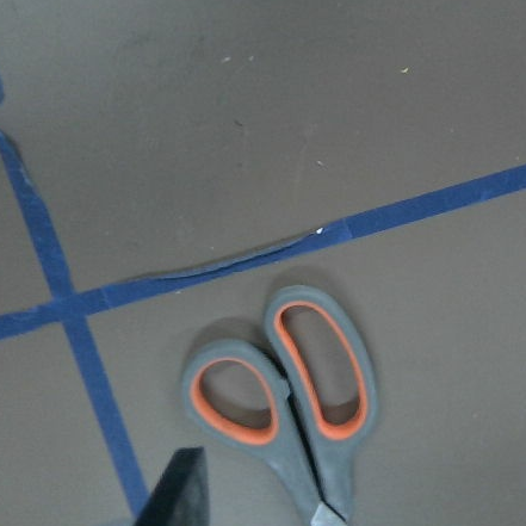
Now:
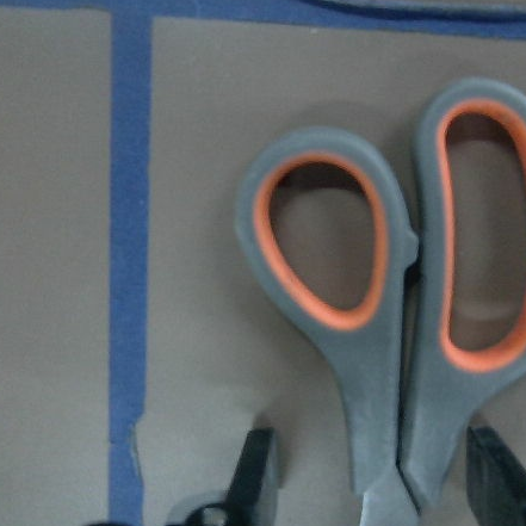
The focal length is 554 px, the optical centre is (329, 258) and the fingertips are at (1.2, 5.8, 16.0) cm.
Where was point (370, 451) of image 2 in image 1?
[305, 501]
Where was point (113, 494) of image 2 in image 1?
out of view
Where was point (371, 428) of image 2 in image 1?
[301, 488]
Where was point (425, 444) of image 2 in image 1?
[334, 485]
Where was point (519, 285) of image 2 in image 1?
[352, 381]
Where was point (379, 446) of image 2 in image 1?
[309, 496]
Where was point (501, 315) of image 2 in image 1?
[349, 399]
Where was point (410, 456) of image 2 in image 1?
[328, 494]
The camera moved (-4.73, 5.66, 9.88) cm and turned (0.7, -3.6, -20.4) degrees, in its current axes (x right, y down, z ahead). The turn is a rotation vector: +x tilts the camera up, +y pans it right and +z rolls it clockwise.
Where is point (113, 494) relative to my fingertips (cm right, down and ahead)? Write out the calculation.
Same point in image 1: out of view, so can't triangulate
Depth by eye ≈ 15.6 cm
Right of the camera = (x − centre x) × depth / focal length = (113 − 329) × 15.6 / 554 = -6.1 cm
Down from the camera = (y − centre y) × depth / focal length = (494 − 258) × 15.6 / 554 = 6.6 cm
From the fingertips = (right, down, depth) − fingertips = (-6.1, 6.6, 15.6) − (1.2, 5.8, 16.0) = (-7.3, 0.8, -0.4) cm
Between the fingers? no
